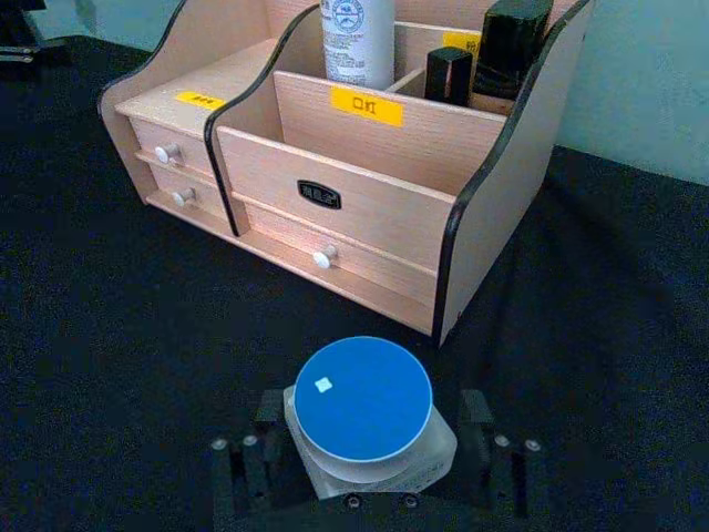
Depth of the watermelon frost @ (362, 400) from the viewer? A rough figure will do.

6 inches

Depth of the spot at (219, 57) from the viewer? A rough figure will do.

15 inches

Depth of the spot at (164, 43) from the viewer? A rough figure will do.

13 inches

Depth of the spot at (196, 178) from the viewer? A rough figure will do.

12 inches

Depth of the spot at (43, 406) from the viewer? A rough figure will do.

9 inches

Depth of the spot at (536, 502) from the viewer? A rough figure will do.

5 inches

